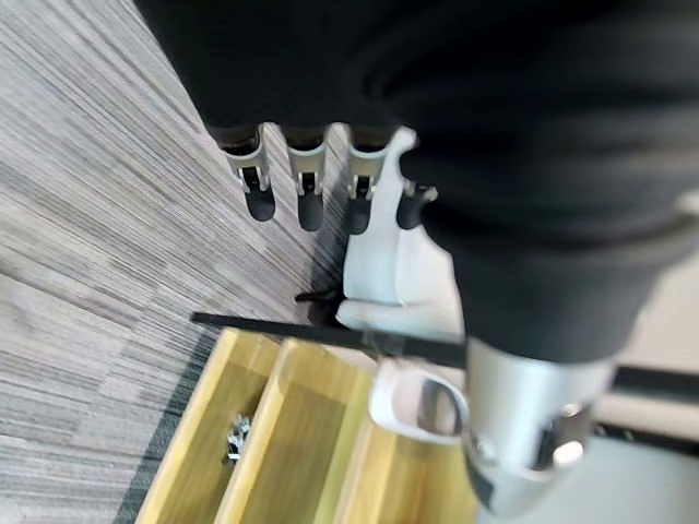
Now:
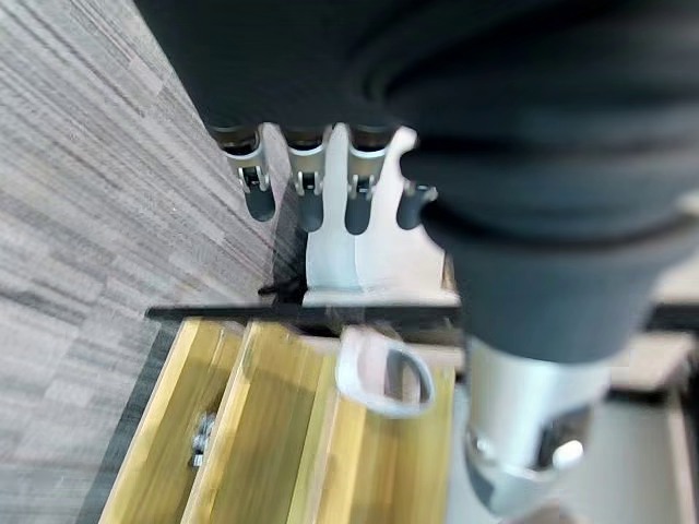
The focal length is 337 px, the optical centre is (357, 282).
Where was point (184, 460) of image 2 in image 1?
[219, 456]
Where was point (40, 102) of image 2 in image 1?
[108, 122]
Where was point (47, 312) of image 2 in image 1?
[104, 316]
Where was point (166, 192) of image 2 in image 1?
[215, 204]
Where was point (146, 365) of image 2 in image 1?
[189, 365]
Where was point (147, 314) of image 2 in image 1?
[192, 319]
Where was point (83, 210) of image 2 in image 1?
[141, 221]
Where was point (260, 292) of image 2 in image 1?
[297, 299]
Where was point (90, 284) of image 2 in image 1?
[142, 290]
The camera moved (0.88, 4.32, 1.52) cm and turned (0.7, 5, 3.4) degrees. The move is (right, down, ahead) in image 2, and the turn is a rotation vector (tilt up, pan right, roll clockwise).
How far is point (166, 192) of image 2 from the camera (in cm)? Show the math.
Same point in image 1: (215, 204)
Lens distortion: small
With the camera's turn undone = (215, 204) rotated by (-0.7, -5, -3.4) degrees = (175, 215)
Parallax in y = 215 - 192 = 23 px
Pixels from centre = 215 - 282 = -67 px
Depth = (focal length · move down - pixels from centre · move ahead) / parallax = (337 · 4.32 - (-67) · 1.52) / 23 = (1455.84 - (-101.84)) / 23 = 1557.68 / 23 = 67.7 cm
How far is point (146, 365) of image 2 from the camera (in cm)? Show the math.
Same point in image 1: (189, 365)
Lens distortion: small
With the camera's turn undone = (189, 365) rotated by (-0.7, -5, -3.4) degrees = (156, 385)
Parallax in y = 385 - 365 = 20 px
Pixels from centre = 385 - 282 = 103 px
Depth = (focal length · move down - pixels from centre · move ahead) / parallax = (337 · 4.32 - 103 · 1.52) / 20 = (1455.84 - 156.56) / 20 = 1299.28 / 20 = 65.0 cm
